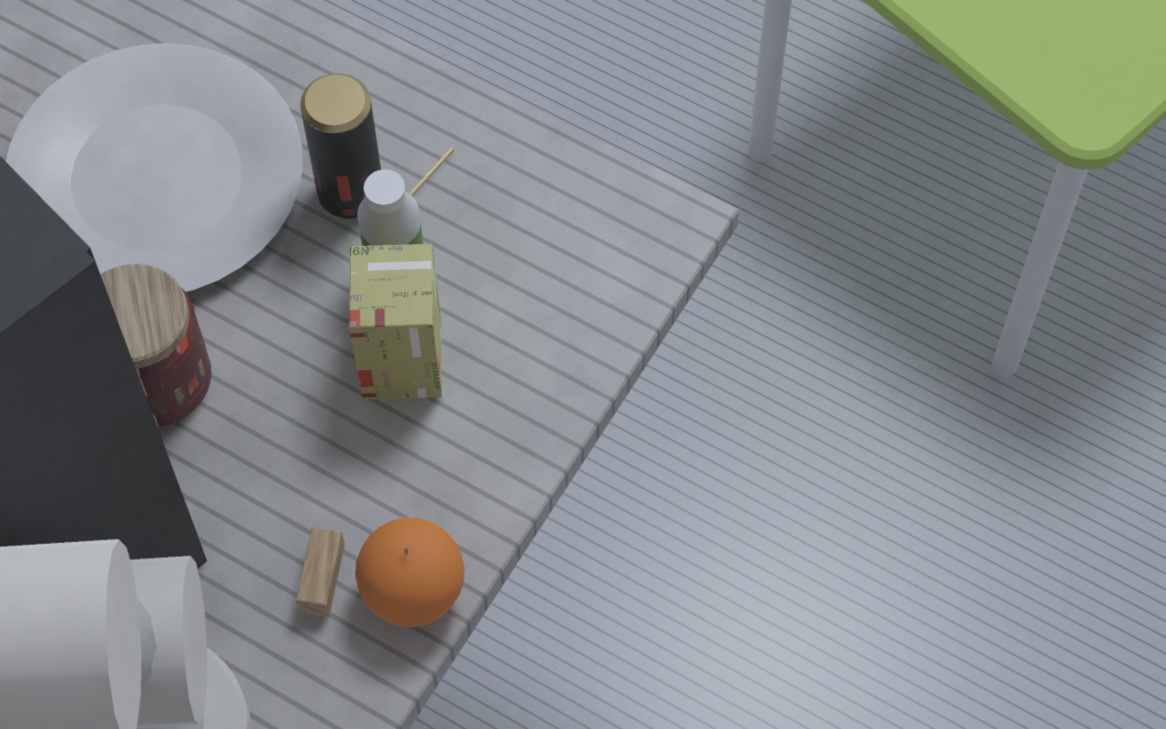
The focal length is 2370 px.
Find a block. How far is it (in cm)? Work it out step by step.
Position in the image: (320, 572)
Endpoints: (311, 613), (329, 530)
Apparent span = √((329 − 311)² + (613 − 530)²) = 85 px
True span ≈ 6.2 cm
Depth = focal length × true span ÷ apparent span = 2370 × 6.2 ÷ 85 = 172.9 cm
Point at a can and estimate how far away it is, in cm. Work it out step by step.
Position in the image: (340, 140)
Endpoints: (309, 151), (376, 140)
Apparent span = √((376 − 309)² + (151 − 140)²) = 68 px
True span ≈ 5.2 cm
Depth = focal length × true span ÷ apparent span = 2370 × 5.2 ÷ 68 = 181.2 cm
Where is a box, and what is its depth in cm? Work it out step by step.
Position in the image: (395, 321)
Endpoints: (349, 323), (440, 320)
Apparent span = √((440 − 349)² + (323 − 320)²) = 91 px
True span ≈ 6.5 cm
Depth = focal length × true span ÷ apparent span = 2370 × 6.5 ÷ 91 = 169.3 cm
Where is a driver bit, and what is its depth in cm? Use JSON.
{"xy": [431, 171], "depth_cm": 189.7}
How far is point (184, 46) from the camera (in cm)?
193.6
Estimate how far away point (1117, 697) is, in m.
2.438
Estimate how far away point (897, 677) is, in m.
2.448
